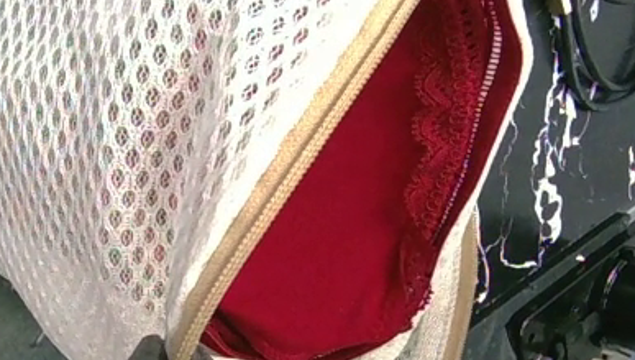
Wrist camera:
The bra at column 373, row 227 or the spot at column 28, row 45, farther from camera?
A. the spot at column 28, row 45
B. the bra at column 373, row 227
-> B
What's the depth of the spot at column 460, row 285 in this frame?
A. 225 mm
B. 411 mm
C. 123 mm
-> A
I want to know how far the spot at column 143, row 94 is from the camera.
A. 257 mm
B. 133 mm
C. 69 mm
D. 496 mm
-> B
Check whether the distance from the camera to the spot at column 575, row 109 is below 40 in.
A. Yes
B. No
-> A
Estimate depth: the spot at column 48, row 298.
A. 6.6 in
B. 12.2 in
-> A
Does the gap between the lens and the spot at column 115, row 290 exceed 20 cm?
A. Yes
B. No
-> B
